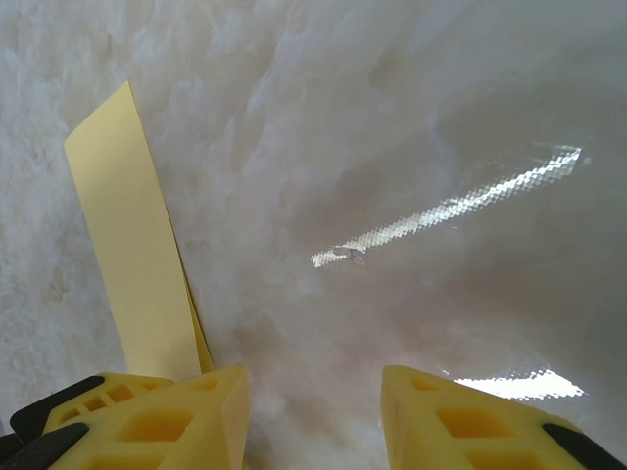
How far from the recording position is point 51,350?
0.379 m

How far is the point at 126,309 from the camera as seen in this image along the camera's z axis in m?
0.251

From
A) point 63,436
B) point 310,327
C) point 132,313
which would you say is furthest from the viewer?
point 132,313

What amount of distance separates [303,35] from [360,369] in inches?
4.60

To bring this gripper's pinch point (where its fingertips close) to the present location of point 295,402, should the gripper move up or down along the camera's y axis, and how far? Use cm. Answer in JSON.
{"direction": "down", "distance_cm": 3.5}

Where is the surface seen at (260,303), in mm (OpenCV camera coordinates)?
(-23, 27, 166)

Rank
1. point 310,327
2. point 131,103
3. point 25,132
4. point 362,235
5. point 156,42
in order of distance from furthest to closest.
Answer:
point 25,132, point 131,103, point 156,42, point 310,327, point 362,235

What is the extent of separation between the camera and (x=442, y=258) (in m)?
0.112

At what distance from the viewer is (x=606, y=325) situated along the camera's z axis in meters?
0.090

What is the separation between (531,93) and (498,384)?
7.8 centimetres

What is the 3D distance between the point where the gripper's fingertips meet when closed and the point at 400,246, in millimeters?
50

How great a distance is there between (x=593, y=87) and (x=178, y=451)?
10.7cm

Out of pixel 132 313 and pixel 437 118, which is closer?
pixel 437 118

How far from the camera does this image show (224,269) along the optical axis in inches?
6.96

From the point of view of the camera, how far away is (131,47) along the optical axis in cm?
18.9

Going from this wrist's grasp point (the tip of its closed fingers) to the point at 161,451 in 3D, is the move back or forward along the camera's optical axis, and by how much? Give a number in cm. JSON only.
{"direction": "back", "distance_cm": 3.6}

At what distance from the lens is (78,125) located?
0.242 m

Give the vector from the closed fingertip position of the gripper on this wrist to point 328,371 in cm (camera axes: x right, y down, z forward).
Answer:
(0.5, 1.6, 5.5)

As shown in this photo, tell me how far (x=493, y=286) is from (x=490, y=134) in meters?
0.040

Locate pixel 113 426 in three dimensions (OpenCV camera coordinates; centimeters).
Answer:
(-3.3, 3.1, 6.4)

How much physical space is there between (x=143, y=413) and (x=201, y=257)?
122 mm

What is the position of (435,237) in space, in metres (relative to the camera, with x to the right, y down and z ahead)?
(0.035, 0.000, 0.112)

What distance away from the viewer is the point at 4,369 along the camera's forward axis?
54.4 cm

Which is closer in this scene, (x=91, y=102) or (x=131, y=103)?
(x=131, y=103)

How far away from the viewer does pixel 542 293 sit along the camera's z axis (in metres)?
0.097

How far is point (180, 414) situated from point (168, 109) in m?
0.151

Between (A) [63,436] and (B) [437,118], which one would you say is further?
(B) [437,118]
